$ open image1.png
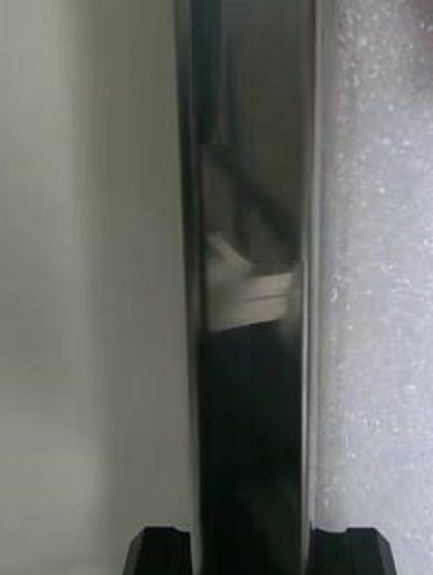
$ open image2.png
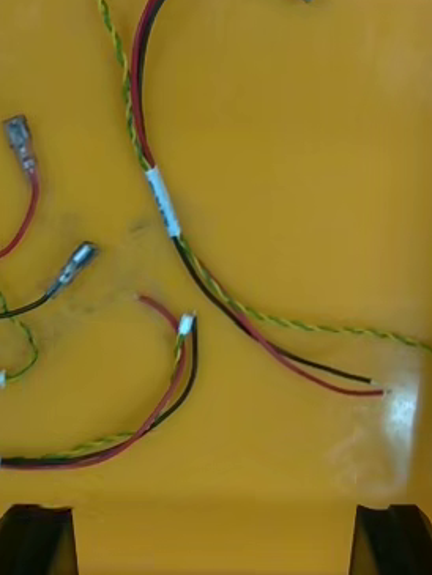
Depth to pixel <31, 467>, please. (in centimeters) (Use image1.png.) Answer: 11.7 cm
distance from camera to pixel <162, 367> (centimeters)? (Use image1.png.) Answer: 11.3 cm
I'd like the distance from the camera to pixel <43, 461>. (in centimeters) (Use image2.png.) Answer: 24.3 cm
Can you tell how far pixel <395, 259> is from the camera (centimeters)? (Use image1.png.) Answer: 11.2 cm
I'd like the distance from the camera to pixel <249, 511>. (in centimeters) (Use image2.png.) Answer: 26.1 cm
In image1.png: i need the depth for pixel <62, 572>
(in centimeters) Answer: 12.5 cm
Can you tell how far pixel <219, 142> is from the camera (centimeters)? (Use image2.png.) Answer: 19.5 cm
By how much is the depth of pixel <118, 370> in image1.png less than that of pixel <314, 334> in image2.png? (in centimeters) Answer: 11.5 cm
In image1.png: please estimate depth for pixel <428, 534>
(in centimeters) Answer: 13.5 cm
